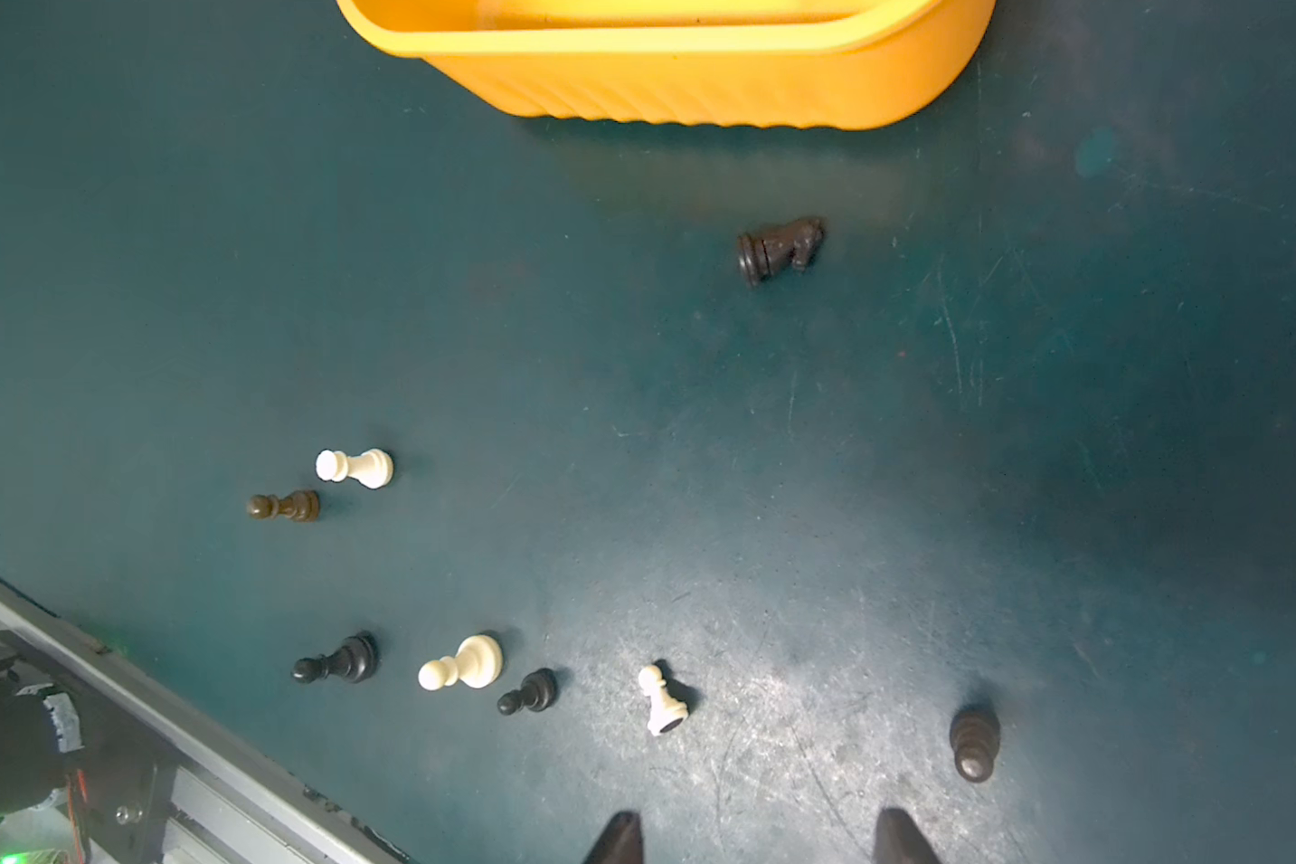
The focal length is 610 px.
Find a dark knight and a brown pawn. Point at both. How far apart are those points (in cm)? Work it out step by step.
Dark knight: at (780, 248), depth ≈ 22.9 cm
Brown pawn: at (975, 740), depth ≈ 19.4 cm
Difference in the image plane ≈ 17.0 cm
Depth difference = 22.9 - 19.4 = 3.5 cm
Straight-line distance = √(difference in the image plane² + depth difference²) = √(17.0² + 3.5²) = 17.4 cm
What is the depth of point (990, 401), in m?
0.212
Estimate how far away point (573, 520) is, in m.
0.268
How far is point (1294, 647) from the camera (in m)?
0.181
